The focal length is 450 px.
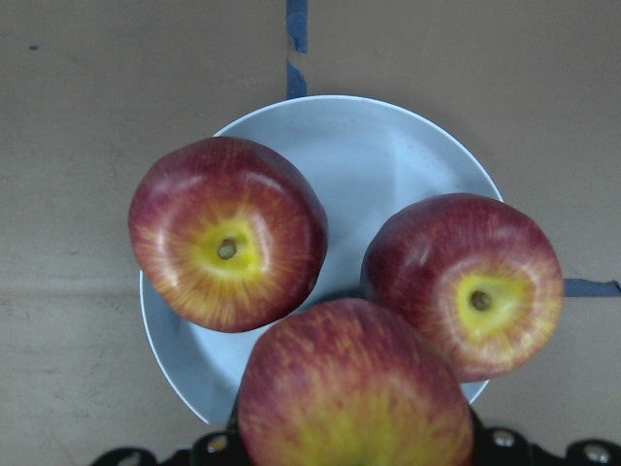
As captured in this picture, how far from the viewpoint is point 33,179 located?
0.226m

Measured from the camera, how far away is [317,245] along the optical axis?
17.1 cm

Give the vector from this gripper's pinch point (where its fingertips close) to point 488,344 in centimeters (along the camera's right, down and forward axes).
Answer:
(5.4, -1.7, 0.9)

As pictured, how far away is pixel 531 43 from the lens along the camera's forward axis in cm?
22.3

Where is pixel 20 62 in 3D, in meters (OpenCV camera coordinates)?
(-0.142, -0.084, 0.218)

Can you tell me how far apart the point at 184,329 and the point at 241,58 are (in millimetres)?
138

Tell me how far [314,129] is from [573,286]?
0.535 ft

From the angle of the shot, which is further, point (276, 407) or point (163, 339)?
point (163, 339)

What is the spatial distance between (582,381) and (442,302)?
14.3 cm

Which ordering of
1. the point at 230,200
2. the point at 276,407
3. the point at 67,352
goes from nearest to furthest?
the point at 276,407 → the point at 230,200 → the point at 67,352

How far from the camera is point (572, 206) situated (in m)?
0.235

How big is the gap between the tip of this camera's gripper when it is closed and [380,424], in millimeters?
65

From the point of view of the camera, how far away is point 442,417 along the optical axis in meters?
0.104

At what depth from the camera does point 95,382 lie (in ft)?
0.794

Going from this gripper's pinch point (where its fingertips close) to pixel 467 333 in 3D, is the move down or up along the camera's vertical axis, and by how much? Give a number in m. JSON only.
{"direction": "up", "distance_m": 0.021}

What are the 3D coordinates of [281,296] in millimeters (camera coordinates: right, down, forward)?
(-11, 23, 168)

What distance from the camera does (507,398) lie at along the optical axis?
251mm

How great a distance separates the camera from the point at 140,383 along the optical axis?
0.796ft

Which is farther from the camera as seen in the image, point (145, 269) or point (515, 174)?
point (515, 174)

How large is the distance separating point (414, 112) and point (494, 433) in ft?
0.521

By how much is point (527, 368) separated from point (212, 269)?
188 mm

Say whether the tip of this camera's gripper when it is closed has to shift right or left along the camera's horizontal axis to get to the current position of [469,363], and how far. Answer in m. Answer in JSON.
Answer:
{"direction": "right", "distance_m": 0.047}

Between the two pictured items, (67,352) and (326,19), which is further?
(67,352)

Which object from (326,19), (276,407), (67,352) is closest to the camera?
(276,407)

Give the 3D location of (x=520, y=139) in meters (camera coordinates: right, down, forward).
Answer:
(0.107, -0.049, 0.230)

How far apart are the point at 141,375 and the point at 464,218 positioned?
18.5 cm

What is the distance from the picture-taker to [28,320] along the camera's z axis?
0.775 ft
